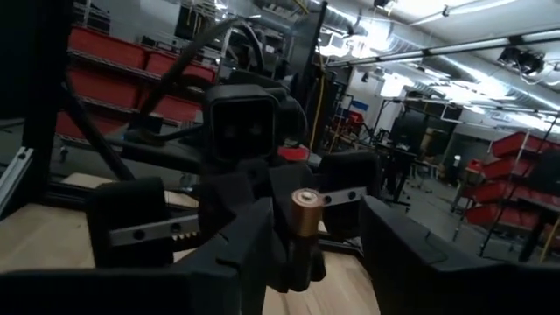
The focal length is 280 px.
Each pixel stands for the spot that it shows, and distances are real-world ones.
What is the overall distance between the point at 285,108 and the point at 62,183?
0.619m

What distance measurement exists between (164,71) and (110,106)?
514mm

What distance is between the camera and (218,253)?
0.065m

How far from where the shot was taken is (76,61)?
217.7 centimetres

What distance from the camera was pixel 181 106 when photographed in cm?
237.3

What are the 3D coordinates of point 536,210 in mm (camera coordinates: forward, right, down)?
(2834, 2551, 518)

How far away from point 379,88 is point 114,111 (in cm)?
445.2

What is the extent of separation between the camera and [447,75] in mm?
4772

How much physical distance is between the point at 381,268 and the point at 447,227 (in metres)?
4.566

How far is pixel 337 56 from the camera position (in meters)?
5.116

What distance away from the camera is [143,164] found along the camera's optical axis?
89.0 cm

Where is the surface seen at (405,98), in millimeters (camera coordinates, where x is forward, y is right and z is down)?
(5170, 2239, -1098)

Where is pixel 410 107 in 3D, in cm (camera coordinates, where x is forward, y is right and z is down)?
(517.0, 233.5, -93.9)

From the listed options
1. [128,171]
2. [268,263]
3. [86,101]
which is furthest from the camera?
[86,101]

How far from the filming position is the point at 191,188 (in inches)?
32.36

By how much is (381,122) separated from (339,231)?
5.408 meters

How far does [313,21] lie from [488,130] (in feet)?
16.870

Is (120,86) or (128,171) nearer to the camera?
(128,171)

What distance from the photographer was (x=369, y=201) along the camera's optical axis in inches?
3.79

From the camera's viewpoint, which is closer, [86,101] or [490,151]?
[86,101]

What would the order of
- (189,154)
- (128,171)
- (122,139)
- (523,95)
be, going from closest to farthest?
(128,171) < (122,139) < (189,154) < (523,95)

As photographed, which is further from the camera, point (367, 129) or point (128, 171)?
point (367, 129)

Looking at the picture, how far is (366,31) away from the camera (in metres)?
4.412
